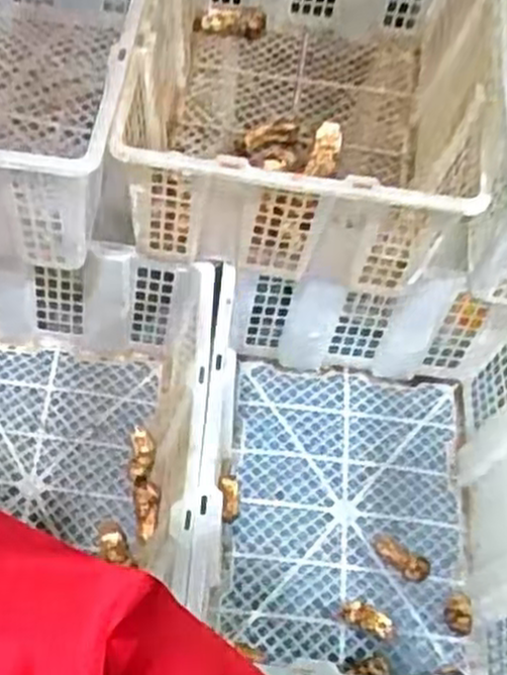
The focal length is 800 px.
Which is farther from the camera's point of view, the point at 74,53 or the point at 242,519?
the point at 74,53

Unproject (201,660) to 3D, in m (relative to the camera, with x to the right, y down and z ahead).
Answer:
(-0.019, 0.125, 0.293)

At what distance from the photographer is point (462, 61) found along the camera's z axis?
91.8cm

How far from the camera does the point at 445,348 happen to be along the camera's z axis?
98.9 centimetres

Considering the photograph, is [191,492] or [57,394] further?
[57,394]

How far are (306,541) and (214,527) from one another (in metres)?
0.18

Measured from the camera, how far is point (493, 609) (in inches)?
32.30

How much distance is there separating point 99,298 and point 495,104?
1.447ft

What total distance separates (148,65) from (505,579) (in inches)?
24.20

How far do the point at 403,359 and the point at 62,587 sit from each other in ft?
2.45

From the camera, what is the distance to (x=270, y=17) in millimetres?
1082

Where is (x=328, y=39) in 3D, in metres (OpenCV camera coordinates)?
(0.084, -0.357, 1.093)

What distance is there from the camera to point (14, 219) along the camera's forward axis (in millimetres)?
791

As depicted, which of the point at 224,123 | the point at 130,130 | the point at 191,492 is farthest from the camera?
the point at 224,123

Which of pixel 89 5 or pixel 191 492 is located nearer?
pixel 191 492

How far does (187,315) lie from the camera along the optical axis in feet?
3.12

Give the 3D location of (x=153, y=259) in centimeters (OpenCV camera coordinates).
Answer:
(-11.2, -8.0, 88.5)

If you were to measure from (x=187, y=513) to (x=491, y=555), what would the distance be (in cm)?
34.4

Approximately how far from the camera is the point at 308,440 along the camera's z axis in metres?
0.95

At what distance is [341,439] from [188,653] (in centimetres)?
66.5

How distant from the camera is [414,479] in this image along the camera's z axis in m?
0.94

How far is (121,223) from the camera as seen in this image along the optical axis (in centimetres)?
110.9

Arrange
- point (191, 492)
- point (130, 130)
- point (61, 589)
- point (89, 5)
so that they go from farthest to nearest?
point (89, 5), point (130, 130), point (191, 492), point (61, 589)
